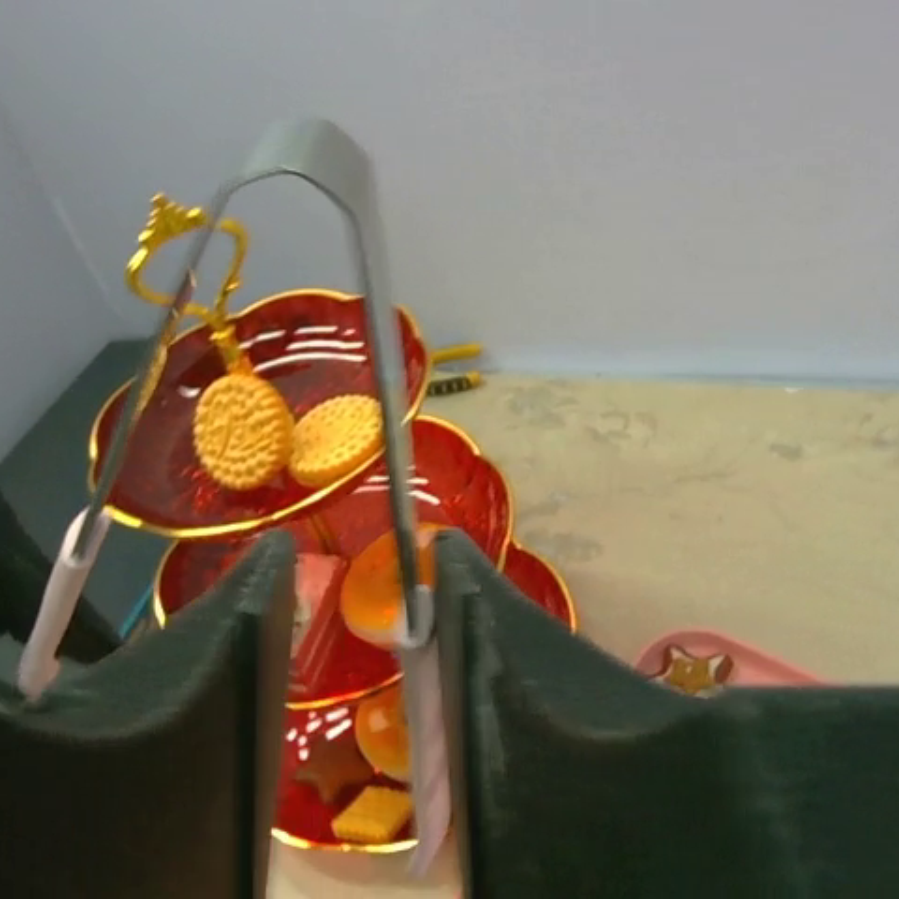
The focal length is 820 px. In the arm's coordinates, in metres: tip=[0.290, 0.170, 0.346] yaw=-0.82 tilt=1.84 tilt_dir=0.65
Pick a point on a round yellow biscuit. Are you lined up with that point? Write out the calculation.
Round yellow biscuit: at (242, 426)
Where the gripper would land if it went straight down: below the picture
Error right in the picture: about -0.076 m
Error up in the picture: about 0.171 m
Picture right, in the arm's axes = (cos(yaw), sin(yaw)) = (cos(-0.82), sin(-0.82)) = (0.682, -0.731)
Picture up, in the arm's axes = (-sin(yaw), cos(yaw)) = (0.731, 0.682)
Move = error right * picture right + error up * picture up = -0.076 * (0.682, -0.731) + 0.171 * (0.731, 0.682) = (0.073, 0.172) m
New position = tip + move = (0.290, 0.170) + (0.073, 0.172) = (0.363, 0.342) m
Length of the move = sqrt(0.073^2 + 0.172^2) = 0.187 m
Lined up (within 0.02 m)? 0.187 >= 0.02, so no
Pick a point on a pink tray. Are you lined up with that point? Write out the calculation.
Pink tray: at (744, 665)
Where the gripper would land if it went straight down: below the picture
Error right in the picture: about 0.116 m
Error up in the picture: about 0.194 m
Picture right, in the arm's axes = (cos(yaw), sin(yaw)) = (cos(-0.82), sin(-0.82)) = (0.682, -0.731)
Picture up, in the arm's axes = (-sin(yaw), cos(yaw)) = (0.731, 0.682)
Move = error right * picture right + error up * picture up = 0.116 * (0.682, -0.731) + 0.194 * (0.731, 0.682) = (0.221, 0.048) m
New position = tip + move = (0.290, 0.170) + (0.221, 0.048) = (0.511, 0.218) m
Length of the move = sqrt(0.221^2 + 0.048^2) = 0.226 m
Lined up (within 0.02 m)? 0.226 >= 0.02, so no
